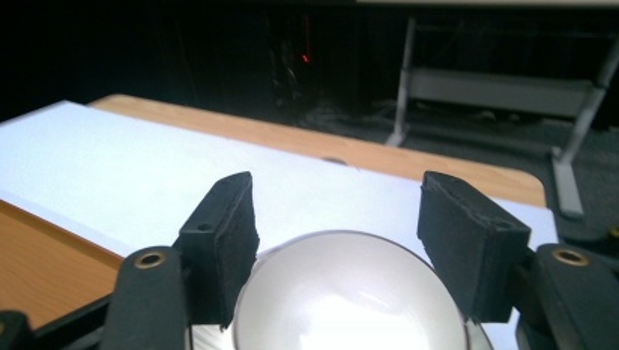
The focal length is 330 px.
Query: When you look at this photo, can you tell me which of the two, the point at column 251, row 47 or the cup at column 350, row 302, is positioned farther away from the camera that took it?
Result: point at column 251, row 47
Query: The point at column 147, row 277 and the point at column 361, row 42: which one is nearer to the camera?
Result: point at column 147, row 277
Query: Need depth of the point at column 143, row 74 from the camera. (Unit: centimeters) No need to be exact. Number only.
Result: 143
